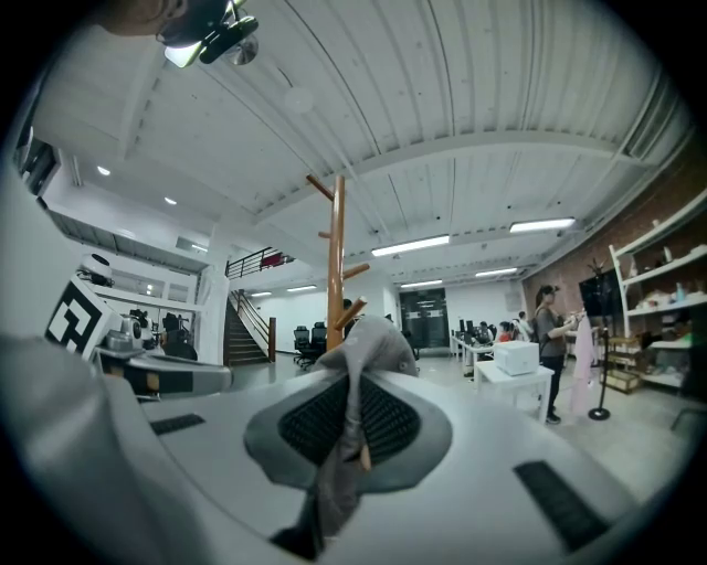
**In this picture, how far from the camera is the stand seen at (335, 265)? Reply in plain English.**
The camera is separated from the stand seen at (335, 265) by 0.34 m.

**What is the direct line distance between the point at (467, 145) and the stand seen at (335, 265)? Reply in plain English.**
The stand seen at (335, 265) lies at a distance from the point at (467, 145) of about 1.64 m.

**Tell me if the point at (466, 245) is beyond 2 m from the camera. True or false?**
true

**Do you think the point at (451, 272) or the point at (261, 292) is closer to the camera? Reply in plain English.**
Of the point at (261, 292) and the point at (451, 272), the one nearer the lens is the point at (451, 272).

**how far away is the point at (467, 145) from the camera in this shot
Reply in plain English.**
In camera coordinates, the point at (467, 145) has a depth of 1.00 m.

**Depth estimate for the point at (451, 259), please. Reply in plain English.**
The point at (451, 259) has a depth from the camera of 3.83 m.

